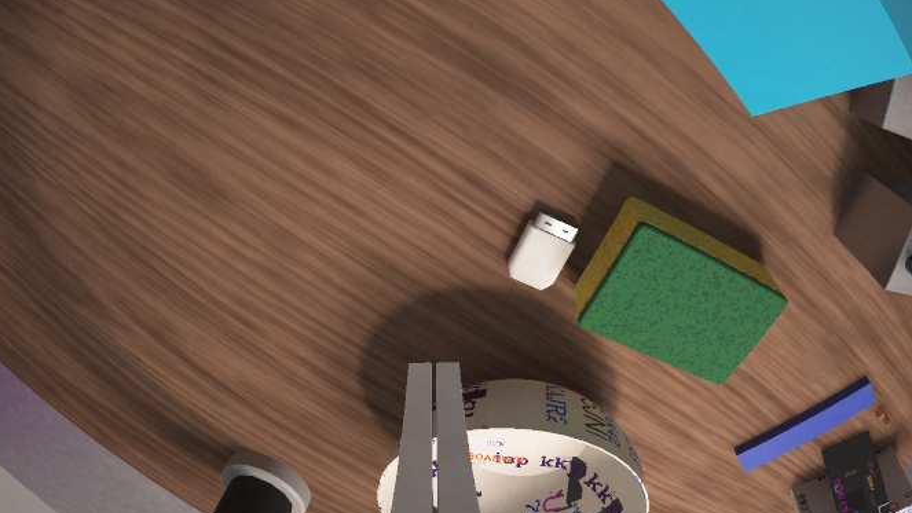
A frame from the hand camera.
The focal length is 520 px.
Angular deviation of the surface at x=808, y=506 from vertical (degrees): 0
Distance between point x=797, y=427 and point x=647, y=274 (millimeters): 216
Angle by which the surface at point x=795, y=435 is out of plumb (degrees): 89
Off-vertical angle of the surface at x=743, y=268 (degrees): 1
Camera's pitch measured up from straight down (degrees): 30
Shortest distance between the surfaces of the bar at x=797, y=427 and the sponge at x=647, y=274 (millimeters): 113
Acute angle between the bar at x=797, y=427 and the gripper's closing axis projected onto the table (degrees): 40
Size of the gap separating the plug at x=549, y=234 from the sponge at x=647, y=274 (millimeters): 14
